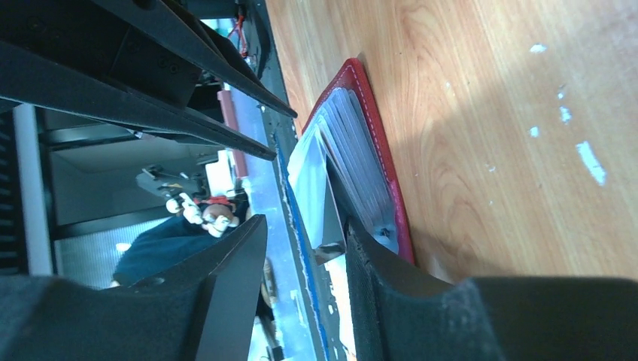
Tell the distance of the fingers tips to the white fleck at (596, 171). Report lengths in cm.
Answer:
10.8 cm away.
